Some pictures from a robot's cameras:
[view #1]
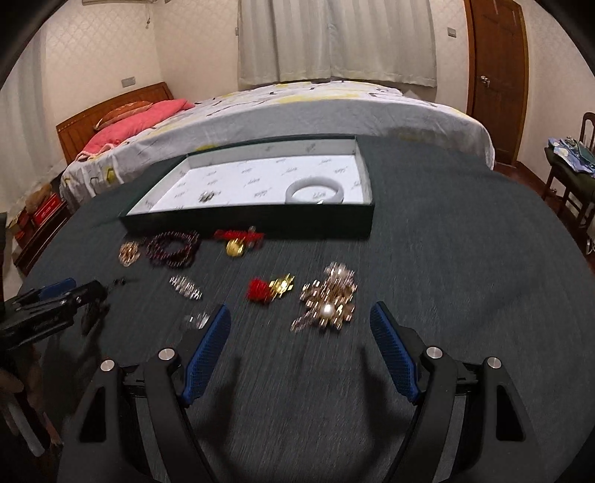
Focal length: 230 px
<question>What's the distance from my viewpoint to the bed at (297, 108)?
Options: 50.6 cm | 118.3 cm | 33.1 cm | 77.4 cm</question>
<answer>50.6 cm</answer>
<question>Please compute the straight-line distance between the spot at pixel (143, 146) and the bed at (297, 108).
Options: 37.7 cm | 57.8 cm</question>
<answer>57.8 cm</answer>
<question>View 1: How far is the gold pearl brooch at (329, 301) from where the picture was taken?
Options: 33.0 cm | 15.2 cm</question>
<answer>15.2 cm</answer>
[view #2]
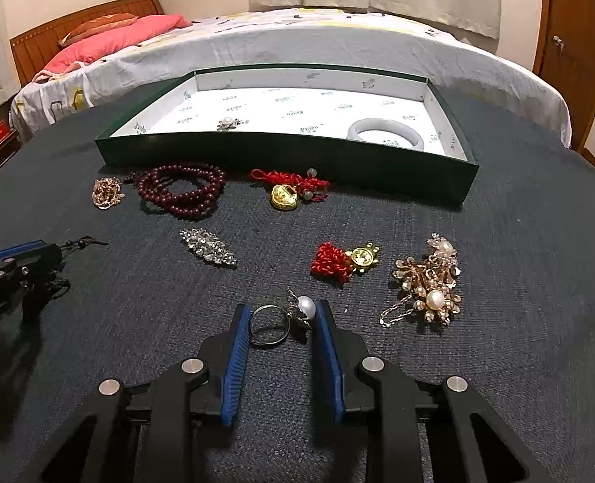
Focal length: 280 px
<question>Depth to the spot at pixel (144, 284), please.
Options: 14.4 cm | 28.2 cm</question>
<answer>14.4 cm</answer>
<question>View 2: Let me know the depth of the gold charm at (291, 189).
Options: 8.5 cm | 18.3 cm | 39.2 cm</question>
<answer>18.3 cm</answer>
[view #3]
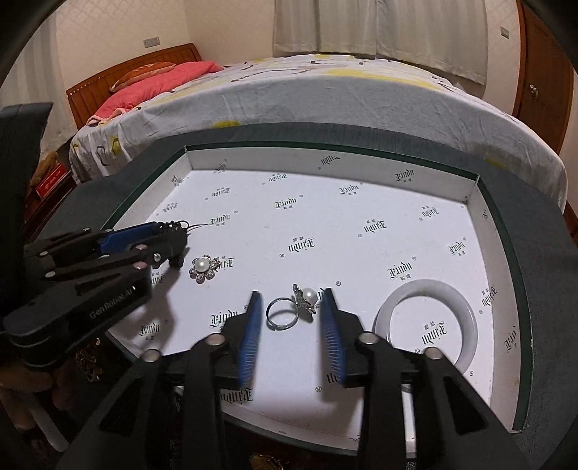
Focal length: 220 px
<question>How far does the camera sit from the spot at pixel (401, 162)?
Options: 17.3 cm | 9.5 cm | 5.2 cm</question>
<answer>17.3 cm</answer>
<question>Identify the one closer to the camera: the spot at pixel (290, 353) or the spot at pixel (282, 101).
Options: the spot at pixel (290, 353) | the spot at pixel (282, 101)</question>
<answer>the spot at pixel (290, 353)</answer>
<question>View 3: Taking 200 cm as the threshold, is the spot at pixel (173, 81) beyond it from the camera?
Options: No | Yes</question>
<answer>No</answer>
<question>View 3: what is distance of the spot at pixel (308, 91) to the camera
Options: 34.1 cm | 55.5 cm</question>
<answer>34.1 cm</answer>
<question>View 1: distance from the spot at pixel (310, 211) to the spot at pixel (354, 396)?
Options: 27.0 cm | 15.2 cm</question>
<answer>15.2 cm</answer>
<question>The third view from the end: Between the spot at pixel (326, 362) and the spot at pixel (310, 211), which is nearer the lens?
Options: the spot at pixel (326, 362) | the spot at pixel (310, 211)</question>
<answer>the spot at pixel (326, 362)</answer>
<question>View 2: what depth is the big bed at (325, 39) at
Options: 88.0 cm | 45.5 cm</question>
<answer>45.5 cm</answer>
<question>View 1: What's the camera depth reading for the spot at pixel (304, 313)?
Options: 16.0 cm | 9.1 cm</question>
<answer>16.0 cm</answer>
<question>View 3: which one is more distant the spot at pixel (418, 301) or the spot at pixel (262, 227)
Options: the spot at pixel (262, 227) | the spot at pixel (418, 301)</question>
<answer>the spot at pixel (262, 227)</answer>
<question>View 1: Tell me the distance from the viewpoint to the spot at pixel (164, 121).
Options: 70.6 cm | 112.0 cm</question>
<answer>112.0 cm</answer>
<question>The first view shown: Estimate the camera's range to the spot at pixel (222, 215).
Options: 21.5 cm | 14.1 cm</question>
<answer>21.5 cm</answer>
